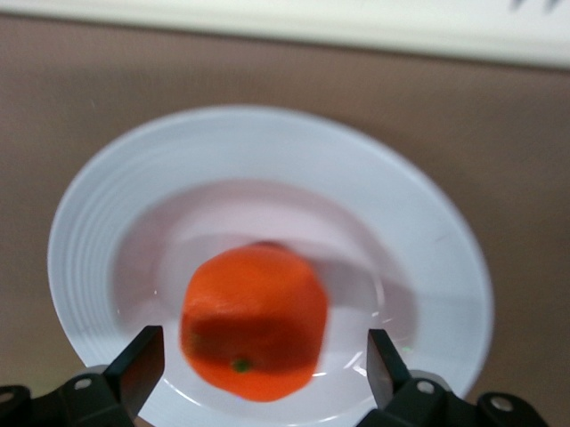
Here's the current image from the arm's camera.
Width-wise, the orange near (252, 322) comes in at 6 cm.
The distance separating the orange near (252, 322) and the plate near (197, 184) is roughly 6 cm.
